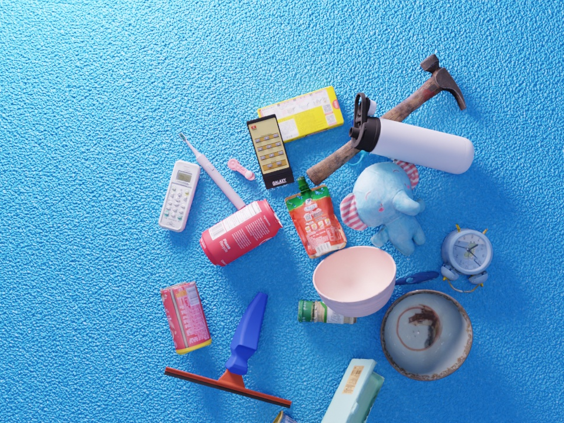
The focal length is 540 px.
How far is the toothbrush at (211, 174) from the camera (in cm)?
102.7
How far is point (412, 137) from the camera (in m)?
0.937
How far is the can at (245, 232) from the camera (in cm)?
99.5
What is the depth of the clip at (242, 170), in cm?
102.9
